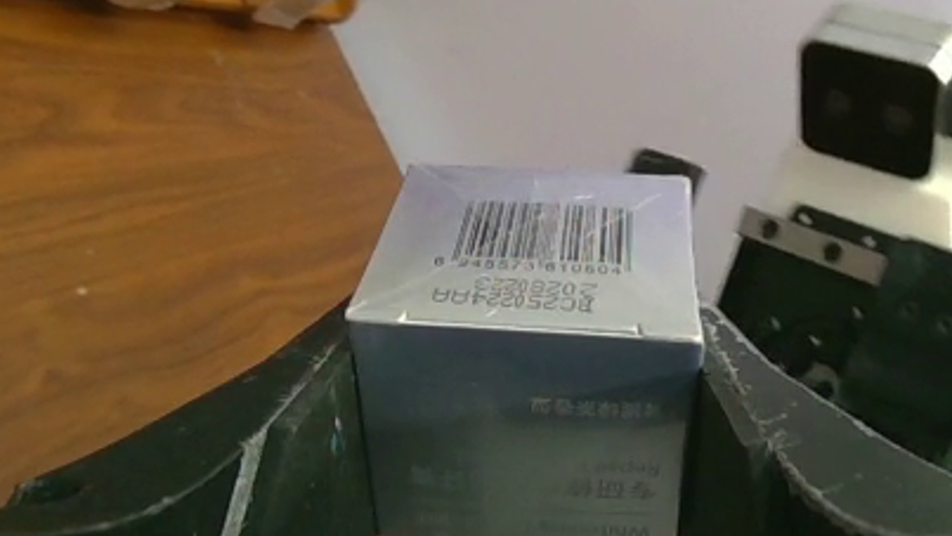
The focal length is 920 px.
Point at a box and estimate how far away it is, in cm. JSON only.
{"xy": [535, 404], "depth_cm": 11.5}
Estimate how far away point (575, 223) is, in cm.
12.9
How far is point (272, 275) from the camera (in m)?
0.513
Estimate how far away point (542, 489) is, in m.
0.123
